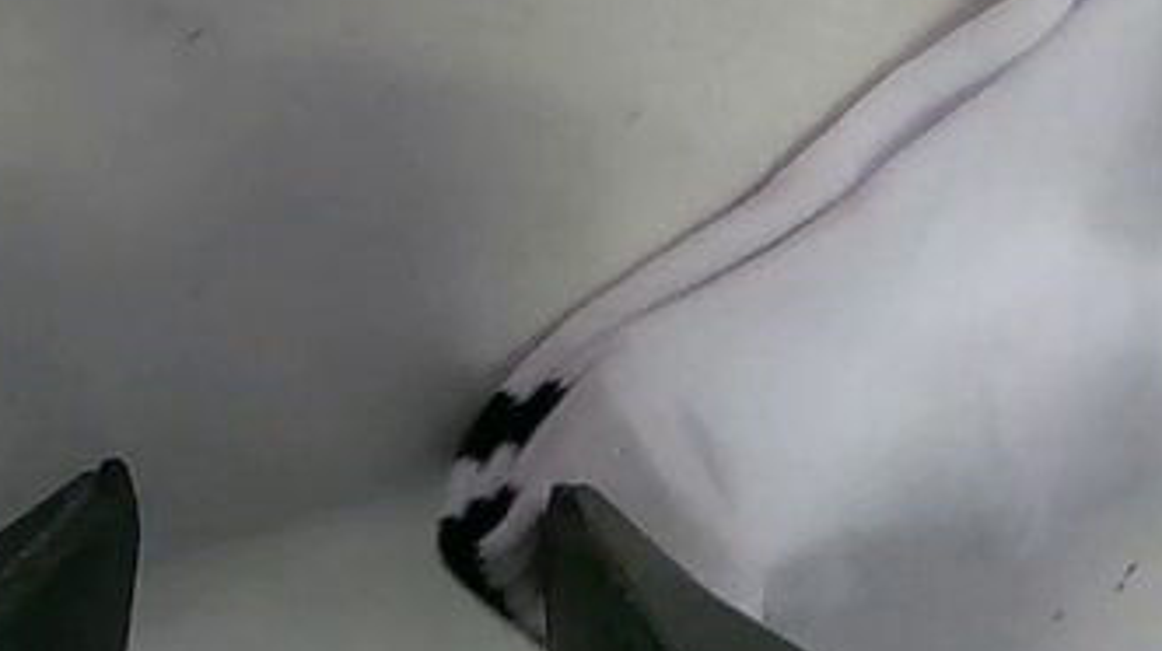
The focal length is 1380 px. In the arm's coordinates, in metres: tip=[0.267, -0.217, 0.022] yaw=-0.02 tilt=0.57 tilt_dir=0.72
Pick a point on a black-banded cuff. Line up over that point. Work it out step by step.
Black-banded cuff: pixel (491, 481)
Spot straight below the gripper: (285, 437)
Offset right in the image: about 0.024 m
Offset up in the image: about -0.010 m
Image right, in the arm's axes = (cos(yaw), sin(yaw)) = (cos(-0.02), sin(-0.02)) = (1.000, -0.020)
Image up, in the arm's axes = (-sin(yaw), cos(yaw)) = (0.020, 1.000)
Move = offset right * image right + offset up * image up = 0.024 * (1.000, -0.020) + (-0.010) * (0.020, 1.000) = (0.024, -0.010) m
Goal = tip + move = (0.267, -0.217) + (0.024, -0.010) = (0.291, -0.227) m
Distance to move = sqrt(0.024^2 + (-0.010)^2) = 0.026 m
Lined up already (within 0.02 m)? 0.026 >= 0.02, so no
